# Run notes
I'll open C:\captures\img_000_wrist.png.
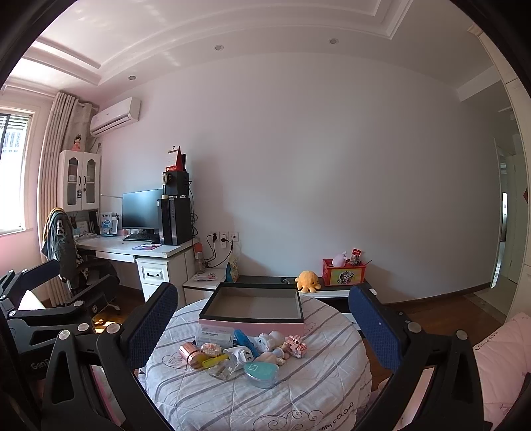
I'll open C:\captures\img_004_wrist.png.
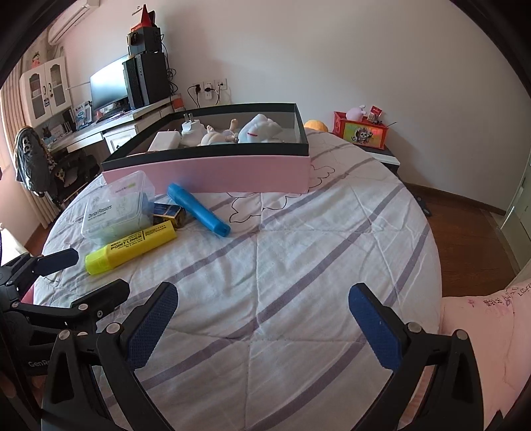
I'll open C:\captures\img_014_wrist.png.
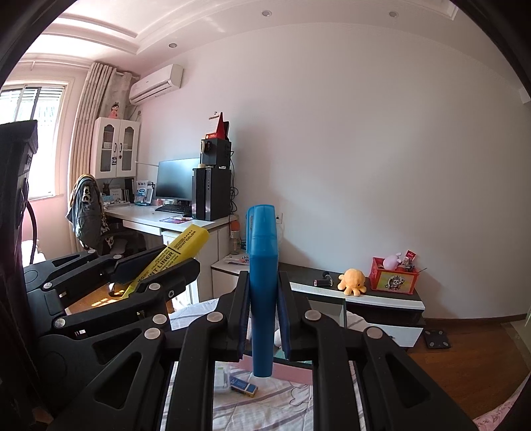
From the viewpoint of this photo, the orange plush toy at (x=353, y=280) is four feet away.
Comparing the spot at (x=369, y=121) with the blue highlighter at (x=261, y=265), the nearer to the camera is the blue highlighter at (x=261, y=265).
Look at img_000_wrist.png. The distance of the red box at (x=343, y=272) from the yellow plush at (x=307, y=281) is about one foot.
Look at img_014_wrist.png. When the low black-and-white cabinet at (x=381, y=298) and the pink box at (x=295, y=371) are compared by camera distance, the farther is the low black-and-white cabinet.
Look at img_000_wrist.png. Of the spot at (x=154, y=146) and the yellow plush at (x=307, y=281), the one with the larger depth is the spot at (x=154, y=146).
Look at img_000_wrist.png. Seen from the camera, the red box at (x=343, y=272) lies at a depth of five feet.
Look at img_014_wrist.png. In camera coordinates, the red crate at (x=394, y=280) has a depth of four feet.
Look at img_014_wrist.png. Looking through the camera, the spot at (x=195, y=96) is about five feet away.
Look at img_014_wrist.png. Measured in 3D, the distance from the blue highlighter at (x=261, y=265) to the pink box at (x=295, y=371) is one foot.
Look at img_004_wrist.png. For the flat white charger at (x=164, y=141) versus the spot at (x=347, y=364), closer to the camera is the spot at (x=347, y=364).
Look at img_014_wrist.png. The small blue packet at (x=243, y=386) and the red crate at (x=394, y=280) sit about four feet from each other.
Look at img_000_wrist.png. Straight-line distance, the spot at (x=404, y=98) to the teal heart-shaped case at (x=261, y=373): eight feet.
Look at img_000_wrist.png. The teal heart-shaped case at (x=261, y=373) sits one foot from the camera.
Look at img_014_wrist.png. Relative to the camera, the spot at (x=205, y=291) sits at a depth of four feet.
